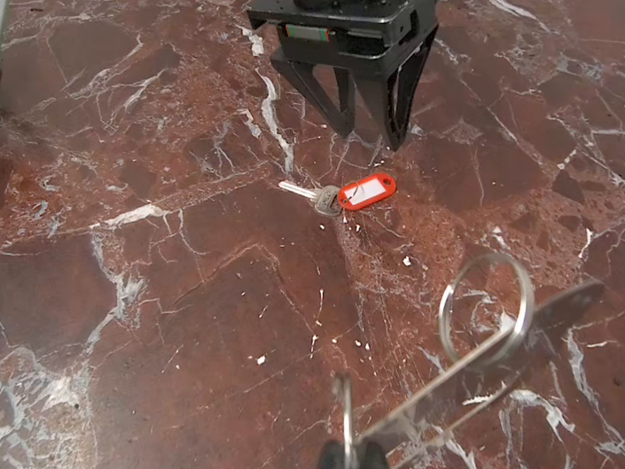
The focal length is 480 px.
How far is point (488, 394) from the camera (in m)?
0.278
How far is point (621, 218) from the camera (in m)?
0.359
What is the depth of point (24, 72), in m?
0.437
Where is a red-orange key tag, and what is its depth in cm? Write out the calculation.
Location: (374, 189)
Opposite edges: (339, 202), (394, 181)
Size in the image = sqrt((394 - 339)**2 + (202 - 181)**2) = 59 px
Physical size ~ 4.6 cm
Distance = focal length * physical size / size in the image = 480 * 4.6 / 59 = 37.4 cm
